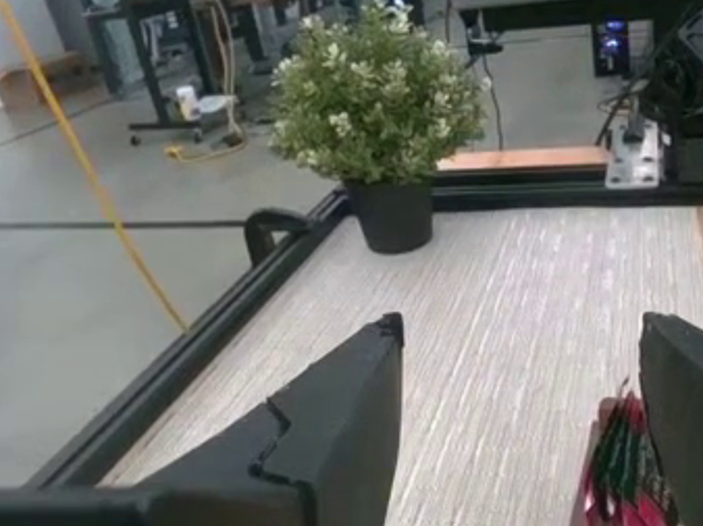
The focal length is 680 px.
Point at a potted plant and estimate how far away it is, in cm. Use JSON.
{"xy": [379, 109], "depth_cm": 53.2}
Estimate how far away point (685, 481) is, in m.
0.089
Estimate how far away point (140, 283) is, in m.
2.587
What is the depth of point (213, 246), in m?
2.813
